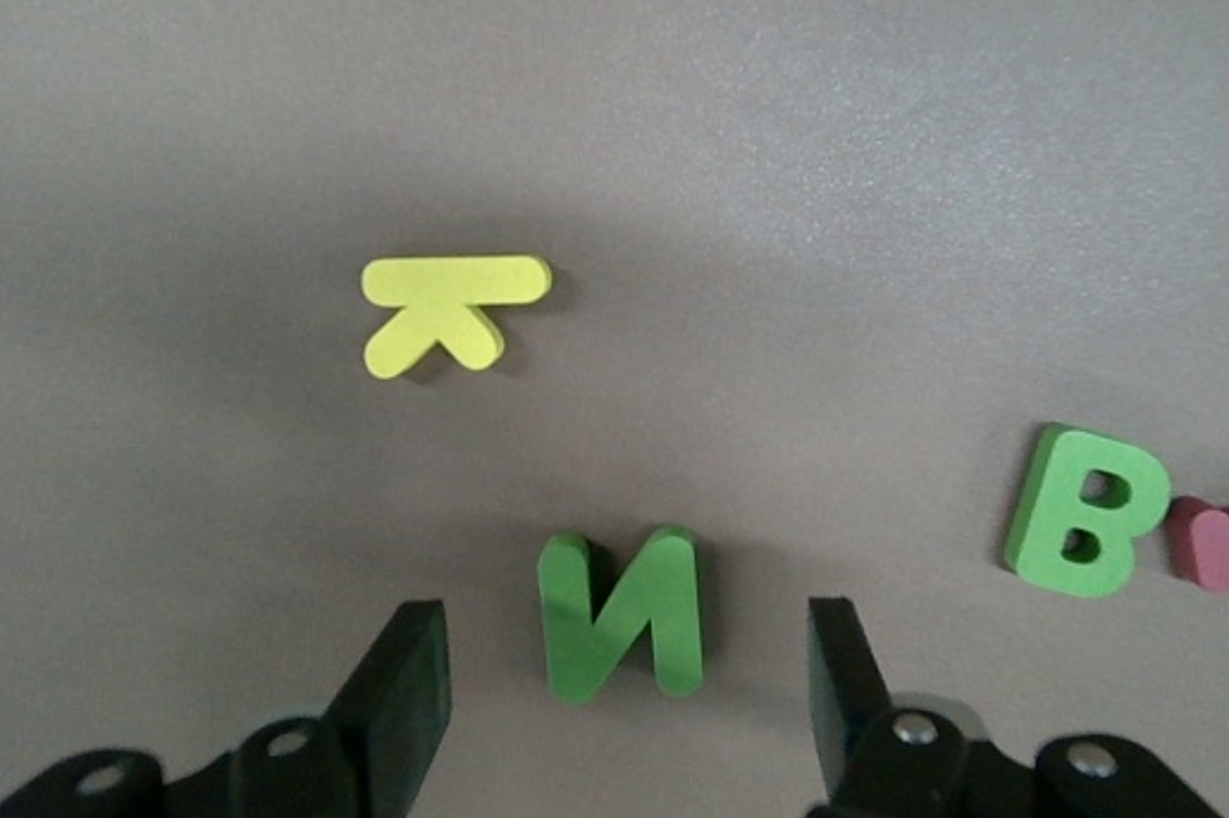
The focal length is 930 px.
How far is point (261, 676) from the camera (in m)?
0.18
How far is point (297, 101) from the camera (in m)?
0.17
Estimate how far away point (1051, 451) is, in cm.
17.3
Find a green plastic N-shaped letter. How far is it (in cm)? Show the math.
Location: (652, 595)
Endpoints: (546, 620), (698, 610)
Size in the image = √((698 - 546)² + (620 - 610)²) = 152 px
Real size ≈ 2.9 cm
Depth = focal length × real size / size in the image = 930 × 2.9 / 152 = 17.7 cm
